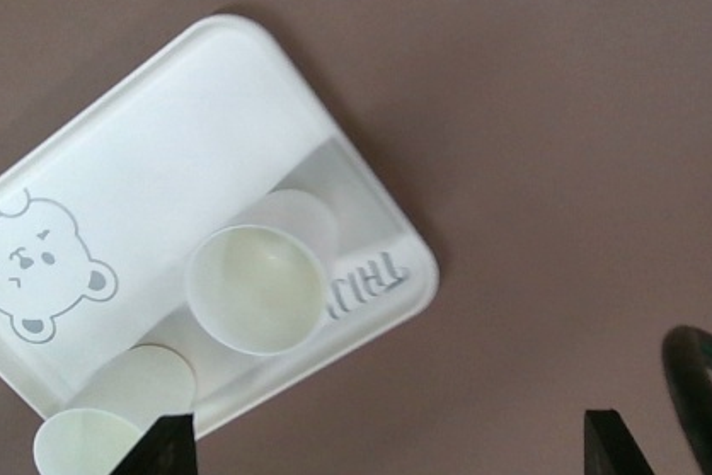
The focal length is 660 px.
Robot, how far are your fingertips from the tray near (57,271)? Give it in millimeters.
Estimated at 359 millimeters.
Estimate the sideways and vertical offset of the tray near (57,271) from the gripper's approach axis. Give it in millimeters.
The gripper should go 235 millimeters to the left and 31 millimeters down.
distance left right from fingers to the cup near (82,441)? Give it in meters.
Close to 0.196 meters to the left.
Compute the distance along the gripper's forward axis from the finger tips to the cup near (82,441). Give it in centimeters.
About 21.5 centimeters along the axis.
